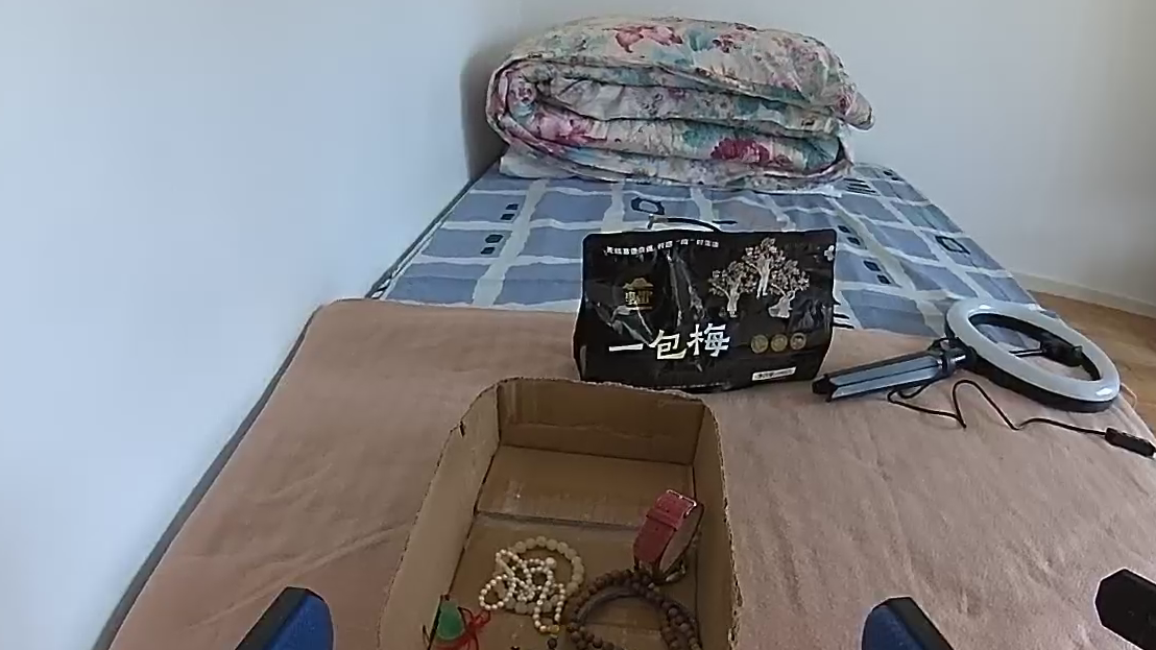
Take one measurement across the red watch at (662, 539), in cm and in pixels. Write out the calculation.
Actual size ≈ 4.8 cm
Edges: (651, 568), (681, 493)
Size in the image = √((681 − 651)² + (568 − 493)²) = 81 px
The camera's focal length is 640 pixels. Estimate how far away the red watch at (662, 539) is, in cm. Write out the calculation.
Depth = focal length × actual size / size in the image = 640 × 4.8 / 81 = 37.9 cm
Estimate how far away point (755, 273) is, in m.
0.540
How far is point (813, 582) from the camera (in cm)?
40.4
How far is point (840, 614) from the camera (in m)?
0.381
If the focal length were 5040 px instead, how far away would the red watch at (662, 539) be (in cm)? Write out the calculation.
Depth = focal length × actual size / size in the image = 5040 × 4.8 / 81 = 298.7 cm
